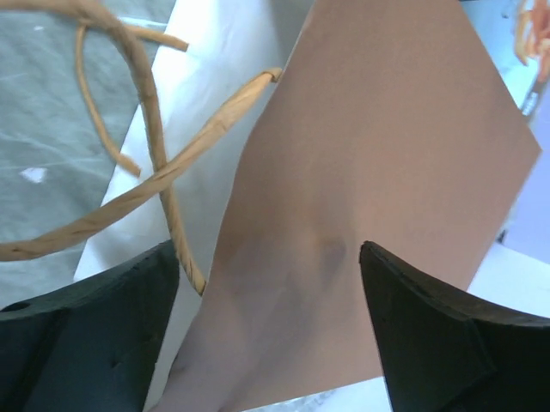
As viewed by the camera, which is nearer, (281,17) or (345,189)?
(345,189)

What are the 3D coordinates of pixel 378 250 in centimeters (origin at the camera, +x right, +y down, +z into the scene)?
(3.7, 1.7, 12.7)

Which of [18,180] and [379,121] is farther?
[18,180]

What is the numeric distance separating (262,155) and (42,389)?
8.2 centimetres

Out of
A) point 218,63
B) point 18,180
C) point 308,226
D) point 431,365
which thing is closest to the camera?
point 431,365

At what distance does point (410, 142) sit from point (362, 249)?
0.183 ft

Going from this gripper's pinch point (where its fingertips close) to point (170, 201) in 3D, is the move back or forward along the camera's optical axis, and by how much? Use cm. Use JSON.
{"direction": "forward", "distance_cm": 5.8}

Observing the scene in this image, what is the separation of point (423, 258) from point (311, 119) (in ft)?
0.441

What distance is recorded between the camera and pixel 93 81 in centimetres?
17.1

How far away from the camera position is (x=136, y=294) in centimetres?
10.5

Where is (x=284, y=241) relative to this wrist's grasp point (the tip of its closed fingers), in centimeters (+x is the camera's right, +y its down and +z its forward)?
(0.6, -0.4, -1.6)

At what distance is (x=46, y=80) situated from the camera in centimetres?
15.9

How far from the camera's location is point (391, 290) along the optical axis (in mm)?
107

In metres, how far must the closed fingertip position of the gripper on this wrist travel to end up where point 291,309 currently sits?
0.031

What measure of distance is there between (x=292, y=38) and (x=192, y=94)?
8.1 cm

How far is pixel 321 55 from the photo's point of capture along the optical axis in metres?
0.110

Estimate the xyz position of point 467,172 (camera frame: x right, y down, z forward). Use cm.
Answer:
(11.1, -1.9, 20.1)

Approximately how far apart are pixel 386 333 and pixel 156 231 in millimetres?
162

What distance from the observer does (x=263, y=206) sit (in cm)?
12.1

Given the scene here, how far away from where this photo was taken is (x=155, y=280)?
12.1cm

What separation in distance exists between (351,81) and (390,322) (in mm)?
85

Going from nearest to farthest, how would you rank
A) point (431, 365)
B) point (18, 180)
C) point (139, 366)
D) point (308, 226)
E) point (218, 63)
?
point (431, 365) < point (139, 366) < point (308, 226) < point (18, 180) < point (218, 63)

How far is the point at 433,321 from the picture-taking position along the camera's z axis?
7.7cm

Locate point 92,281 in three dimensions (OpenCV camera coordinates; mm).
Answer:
(-53, 22, 95)

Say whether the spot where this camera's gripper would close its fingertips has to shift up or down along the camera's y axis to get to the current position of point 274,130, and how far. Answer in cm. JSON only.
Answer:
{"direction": "up", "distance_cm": 4.3}

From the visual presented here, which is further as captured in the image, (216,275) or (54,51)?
(54,51)

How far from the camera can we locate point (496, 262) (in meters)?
0.648
